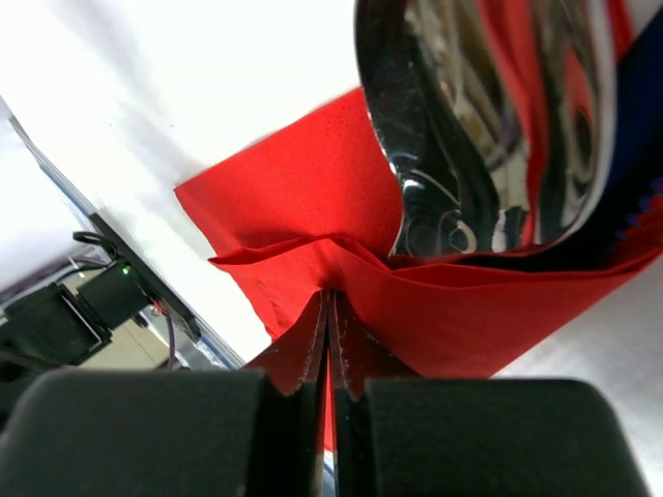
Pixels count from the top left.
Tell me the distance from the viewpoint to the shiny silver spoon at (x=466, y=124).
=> about 7.2 centimeters
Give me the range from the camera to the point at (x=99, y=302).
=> about 42.9 centimeters
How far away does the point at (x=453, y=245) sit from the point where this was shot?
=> about 9.3 centimeters
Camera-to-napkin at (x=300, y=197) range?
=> about 12.8 centimeters
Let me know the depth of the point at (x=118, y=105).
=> about 20.5 centimeters
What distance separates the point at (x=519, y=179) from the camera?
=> about 7.3 centimeters
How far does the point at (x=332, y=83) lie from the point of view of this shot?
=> about 9.3 centimeters
